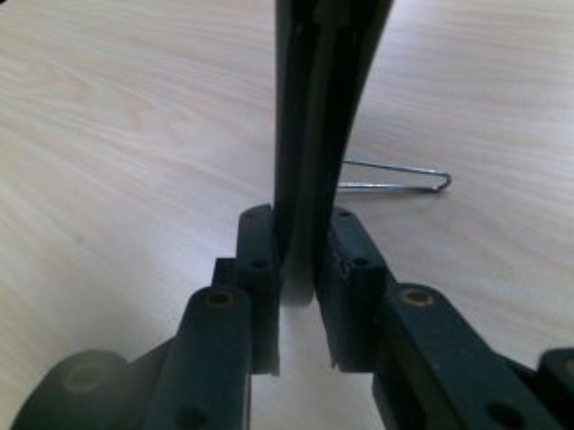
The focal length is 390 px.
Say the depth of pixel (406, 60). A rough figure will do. 11 inches
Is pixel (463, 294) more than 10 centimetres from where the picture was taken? yes
